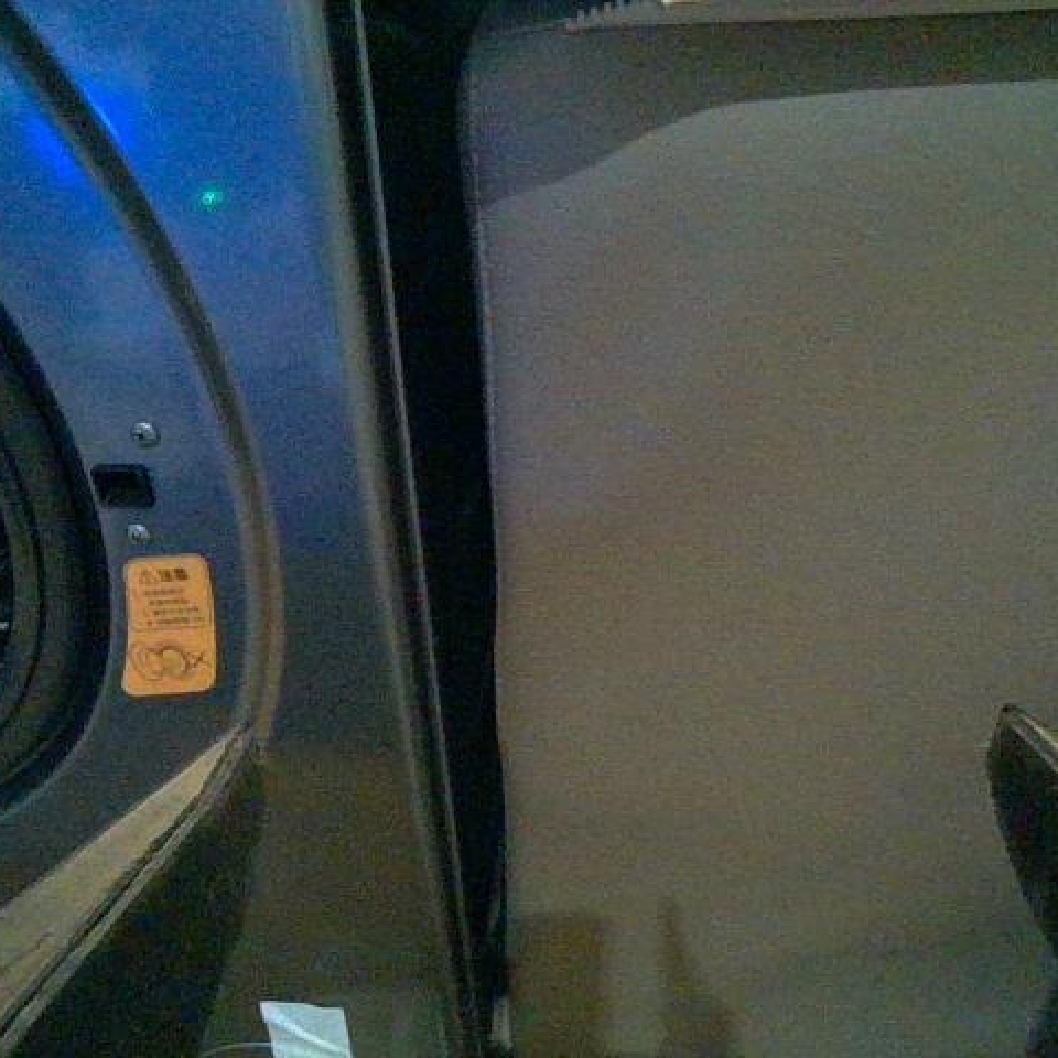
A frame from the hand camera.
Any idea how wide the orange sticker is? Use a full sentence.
The width across the orange sticker works out to 35 mm.
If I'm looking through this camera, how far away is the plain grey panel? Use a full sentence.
The plain grey panel lies at roughly 298 mm from the camera.
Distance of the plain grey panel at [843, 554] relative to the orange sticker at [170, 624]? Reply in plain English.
Straight-line distance, the orange sticker to the plain grey panel: 238 mm.
